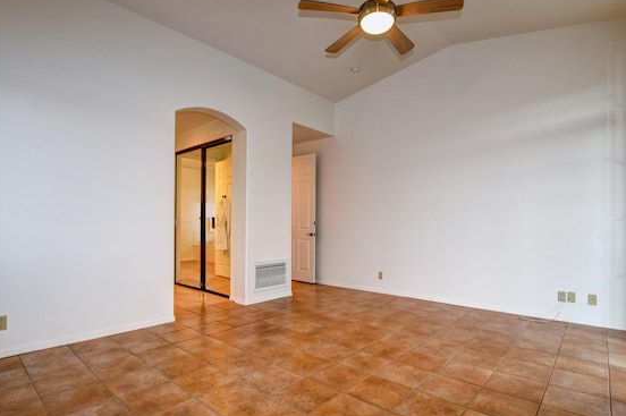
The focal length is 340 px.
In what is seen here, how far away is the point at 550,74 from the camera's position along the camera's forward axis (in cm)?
412

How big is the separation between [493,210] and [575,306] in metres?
1.43

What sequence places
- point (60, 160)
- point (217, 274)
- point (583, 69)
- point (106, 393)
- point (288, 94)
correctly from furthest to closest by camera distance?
1. point (217, 274)
2. point (288, 94)
3. point (583, 69)
4. point (60, 160)
5. point (106, 393)

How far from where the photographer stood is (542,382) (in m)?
2.51

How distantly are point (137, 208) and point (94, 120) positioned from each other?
0.96m

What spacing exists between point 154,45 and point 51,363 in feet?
10.9

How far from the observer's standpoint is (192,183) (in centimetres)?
930

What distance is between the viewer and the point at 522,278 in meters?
4.28

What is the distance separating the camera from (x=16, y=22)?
3025 mm

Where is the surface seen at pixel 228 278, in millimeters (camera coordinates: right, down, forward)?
(-1639, 1368, 6636)

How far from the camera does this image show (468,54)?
4.74 m

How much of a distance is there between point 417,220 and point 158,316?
3774 millimetres

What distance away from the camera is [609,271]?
3.75 metres

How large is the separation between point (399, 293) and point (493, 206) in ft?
6.28

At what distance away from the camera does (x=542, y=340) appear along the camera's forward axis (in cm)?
339

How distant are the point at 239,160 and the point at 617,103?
4620mm

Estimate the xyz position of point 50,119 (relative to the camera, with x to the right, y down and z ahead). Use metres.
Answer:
(-2.43, -0.82, 3.19)

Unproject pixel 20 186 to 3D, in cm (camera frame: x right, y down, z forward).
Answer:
(-257, -19, 304)

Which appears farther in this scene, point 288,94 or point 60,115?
point 288,94

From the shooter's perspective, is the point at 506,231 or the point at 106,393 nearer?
the point at 106,393

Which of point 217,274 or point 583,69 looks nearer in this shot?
point 583,69

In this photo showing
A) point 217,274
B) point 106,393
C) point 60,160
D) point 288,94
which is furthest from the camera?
point 217,274

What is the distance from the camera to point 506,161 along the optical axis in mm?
4438
